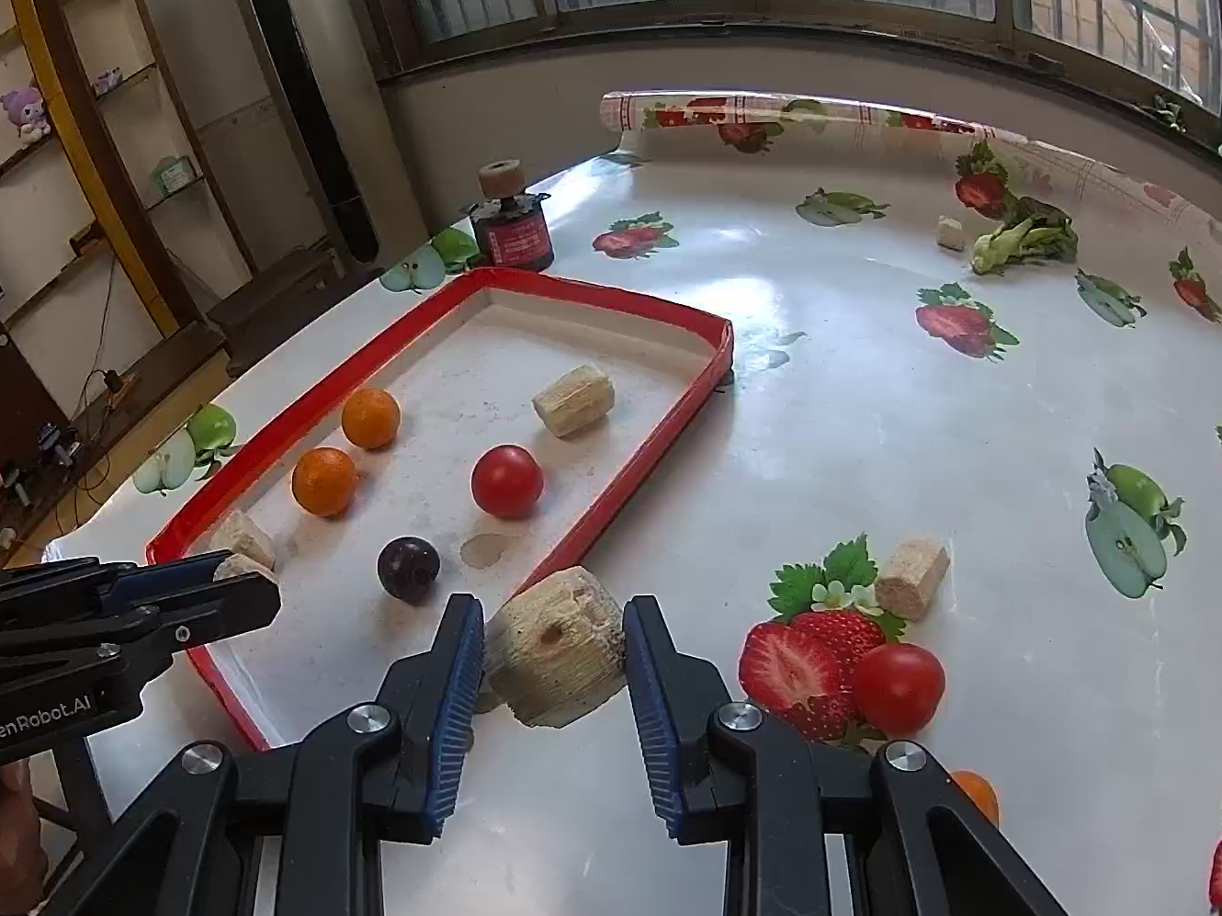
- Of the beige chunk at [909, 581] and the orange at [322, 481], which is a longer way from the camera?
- The orange
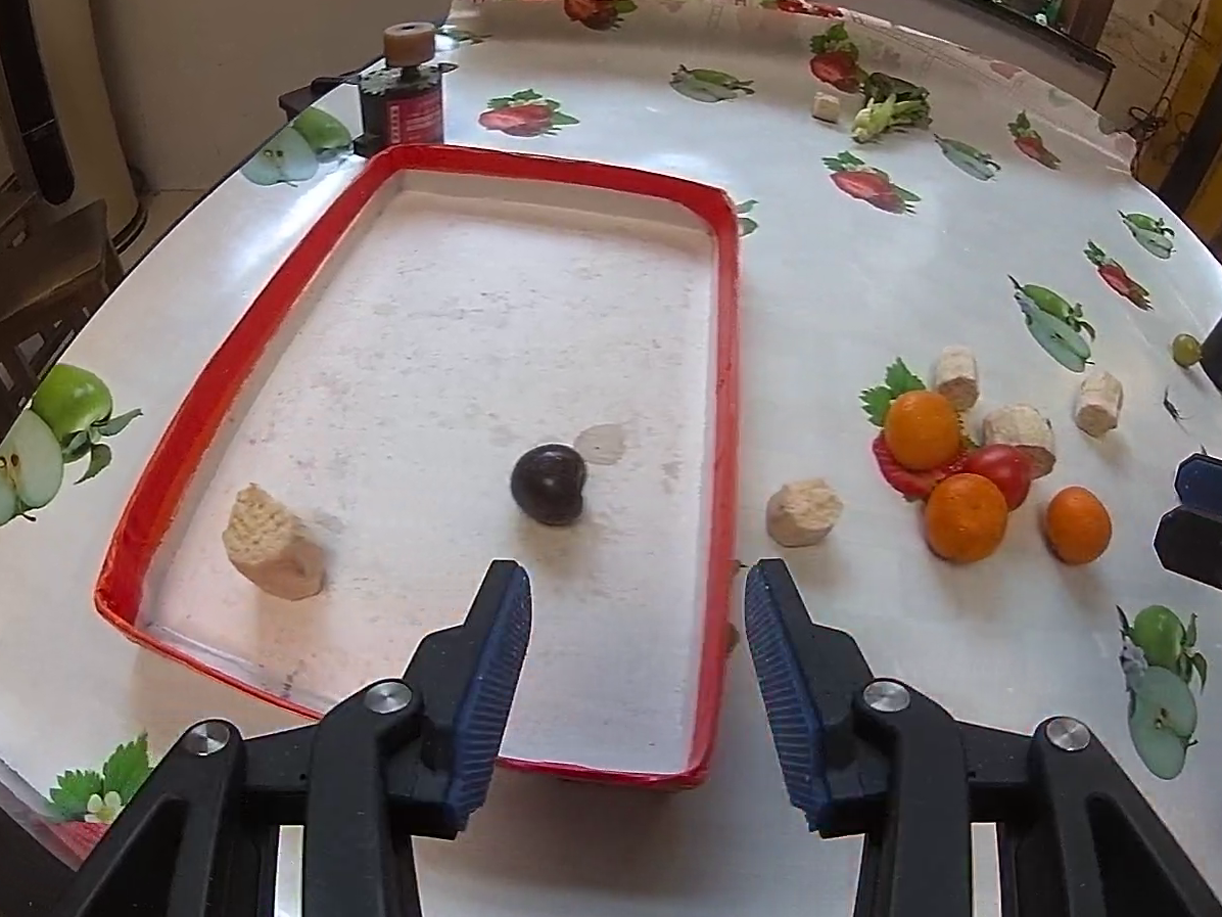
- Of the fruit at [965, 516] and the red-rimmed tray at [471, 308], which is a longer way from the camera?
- The red-rimmed tray
